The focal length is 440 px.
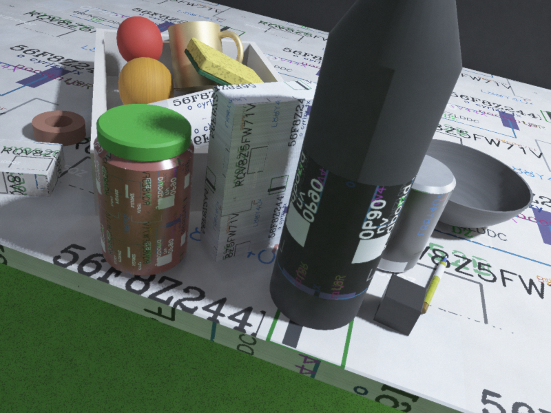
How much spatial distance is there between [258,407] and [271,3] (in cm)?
114.5

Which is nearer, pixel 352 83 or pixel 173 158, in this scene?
pixel 352 83

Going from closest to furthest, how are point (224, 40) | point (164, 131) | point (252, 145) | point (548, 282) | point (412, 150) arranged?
point (412, 150) < point (164, 131) < point (252, 145) < point (548, 282) < point (224, 40)

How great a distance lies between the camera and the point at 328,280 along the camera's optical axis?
0.35 metres

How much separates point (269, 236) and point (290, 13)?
95.5 centimetres

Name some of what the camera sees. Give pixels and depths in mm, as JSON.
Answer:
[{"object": "mug", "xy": [180, 60], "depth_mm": 663}, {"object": "box", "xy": [252, 164], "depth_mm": 379}, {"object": "jar", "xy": [143, 186], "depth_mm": 338}, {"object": "pen", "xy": [434, 284], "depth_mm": 448}]

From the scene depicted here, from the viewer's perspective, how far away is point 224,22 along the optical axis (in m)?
1.12

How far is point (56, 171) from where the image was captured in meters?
0.48

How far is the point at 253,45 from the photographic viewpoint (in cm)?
76.2

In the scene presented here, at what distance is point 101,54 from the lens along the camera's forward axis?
0.61 metres

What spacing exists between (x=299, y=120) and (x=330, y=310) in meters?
0.16

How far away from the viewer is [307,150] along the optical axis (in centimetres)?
31.5

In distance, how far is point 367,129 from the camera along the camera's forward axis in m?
0.27

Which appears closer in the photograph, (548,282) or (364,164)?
(364,164)

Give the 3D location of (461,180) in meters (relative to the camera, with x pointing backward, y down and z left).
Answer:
(-0.619, -0.036, -0.262)

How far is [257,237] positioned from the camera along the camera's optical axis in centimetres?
44.3

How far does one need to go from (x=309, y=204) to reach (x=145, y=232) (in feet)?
0.46

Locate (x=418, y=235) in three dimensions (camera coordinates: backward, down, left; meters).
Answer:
(-0.431, 0.029, -0.140)
